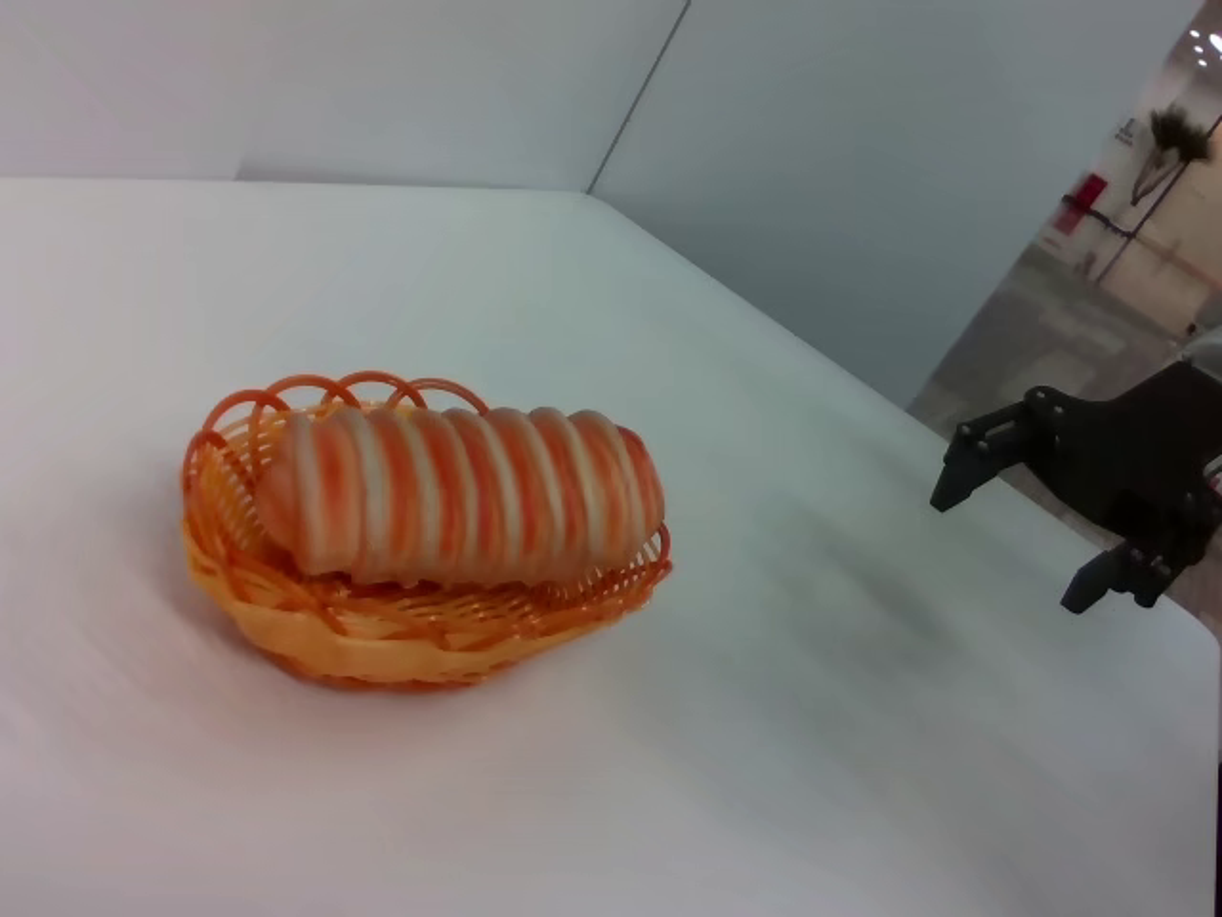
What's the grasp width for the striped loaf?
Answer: ~5.8 centimetres
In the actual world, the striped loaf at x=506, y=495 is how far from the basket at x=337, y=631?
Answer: ~7.4 centimetres
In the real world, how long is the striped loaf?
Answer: ~14.0 centimetres
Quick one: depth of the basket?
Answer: ~31.6 centimetres
